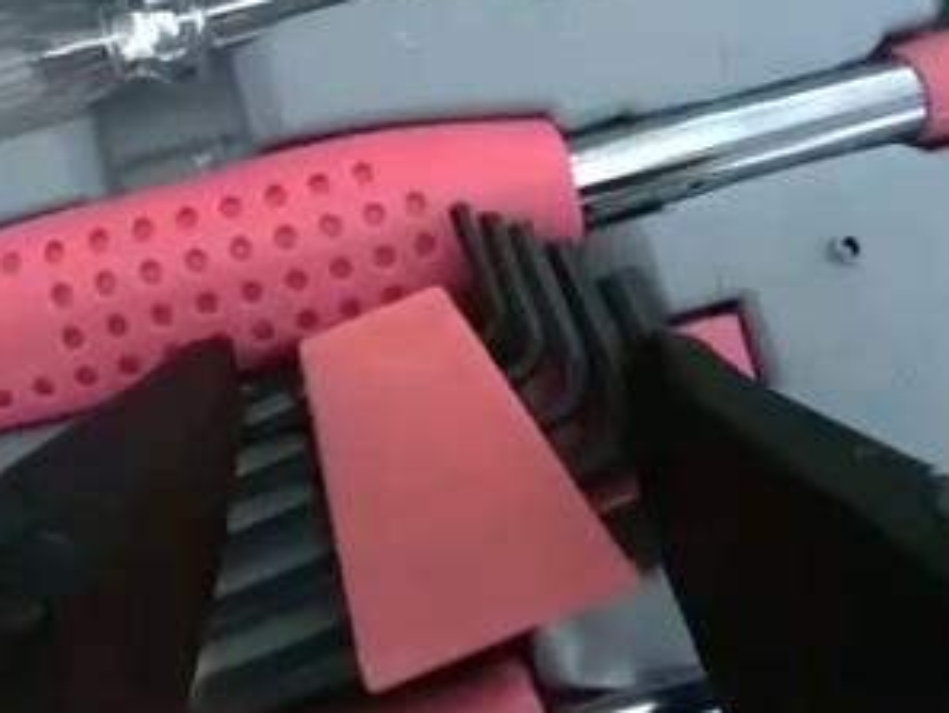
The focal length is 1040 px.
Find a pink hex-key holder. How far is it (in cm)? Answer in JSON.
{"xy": [445, 462], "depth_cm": 9.7}
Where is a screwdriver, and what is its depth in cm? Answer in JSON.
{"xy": [135, 27], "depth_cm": 10.9}
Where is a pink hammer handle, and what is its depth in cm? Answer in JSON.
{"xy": [75, 314], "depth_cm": 10.2}
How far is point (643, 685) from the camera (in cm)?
10.5
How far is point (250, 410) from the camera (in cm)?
10.5
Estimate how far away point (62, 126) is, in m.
0.11
